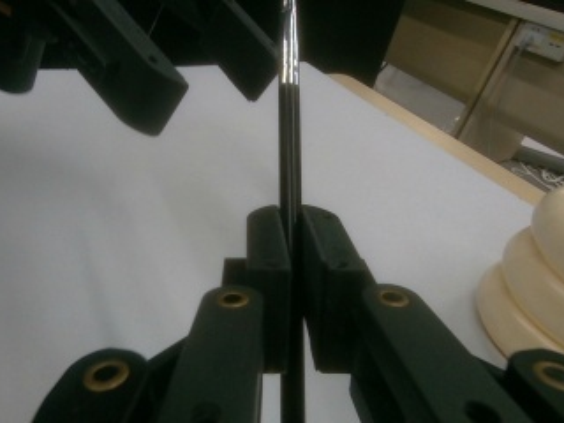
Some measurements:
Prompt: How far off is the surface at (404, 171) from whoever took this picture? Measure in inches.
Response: 16.2 in

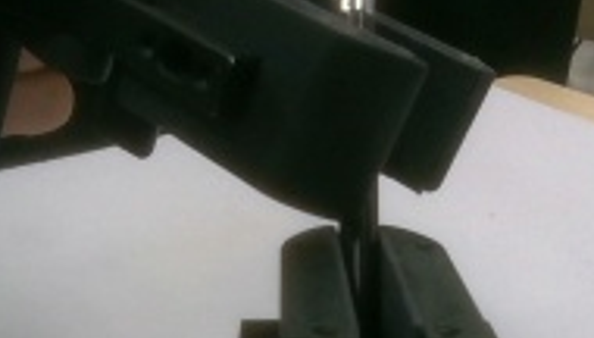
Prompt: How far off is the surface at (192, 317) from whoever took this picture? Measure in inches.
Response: 12.2 in

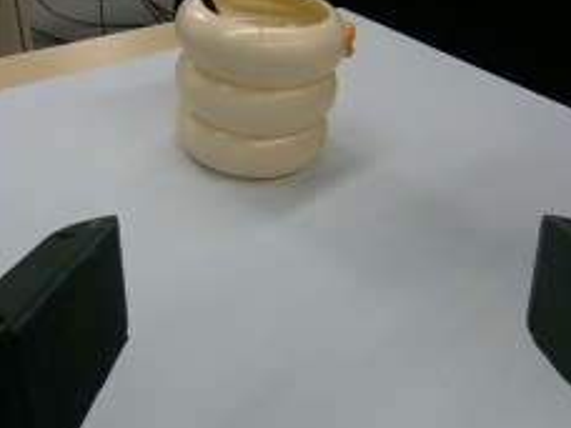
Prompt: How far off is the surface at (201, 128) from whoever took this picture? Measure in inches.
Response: 13.3 in

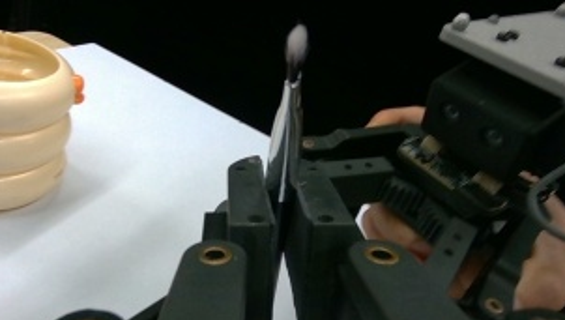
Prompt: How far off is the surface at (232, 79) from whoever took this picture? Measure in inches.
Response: 41.6 in

